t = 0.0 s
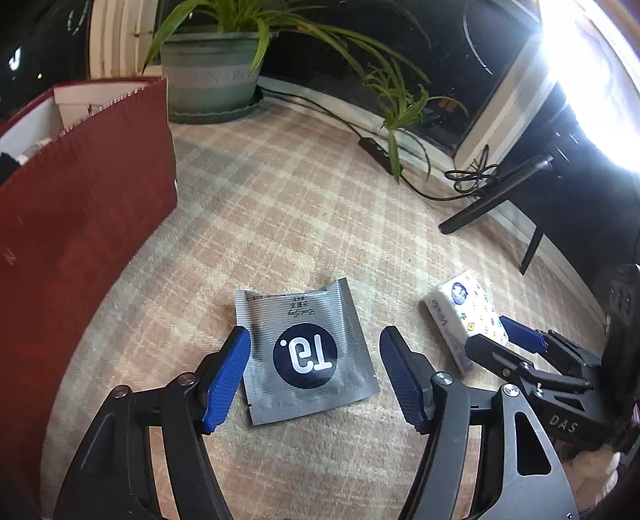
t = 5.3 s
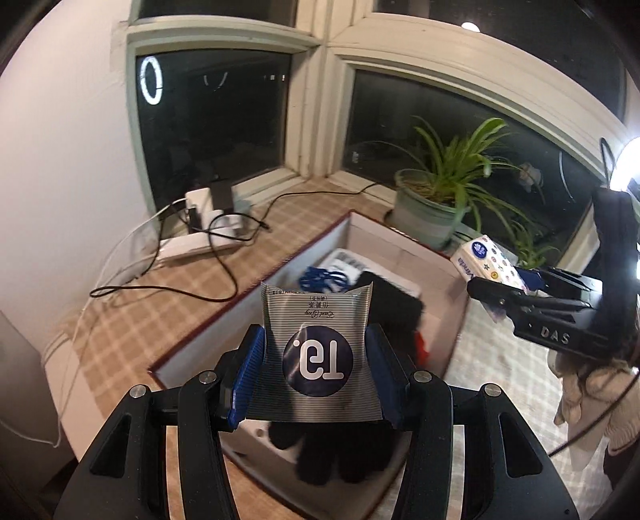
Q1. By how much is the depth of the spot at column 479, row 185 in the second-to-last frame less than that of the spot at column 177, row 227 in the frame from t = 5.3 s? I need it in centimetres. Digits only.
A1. 12.5

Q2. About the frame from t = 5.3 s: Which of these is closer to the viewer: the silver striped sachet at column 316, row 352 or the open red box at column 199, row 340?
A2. silver striped sachet

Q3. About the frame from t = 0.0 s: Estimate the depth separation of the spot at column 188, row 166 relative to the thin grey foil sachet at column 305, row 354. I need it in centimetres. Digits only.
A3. 6.0

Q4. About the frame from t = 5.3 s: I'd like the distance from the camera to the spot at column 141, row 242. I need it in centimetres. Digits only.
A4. 31.4

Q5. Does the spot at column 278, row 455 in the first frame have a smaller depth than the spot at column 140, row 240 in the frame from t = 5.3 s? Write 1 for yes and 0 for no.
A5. 1

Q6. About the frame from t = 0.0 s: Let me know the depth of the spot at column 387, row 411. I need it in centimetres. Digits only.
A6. 12.7

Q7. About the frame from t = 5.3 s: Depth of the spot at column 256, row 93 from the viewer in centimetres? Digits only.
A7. 40.9

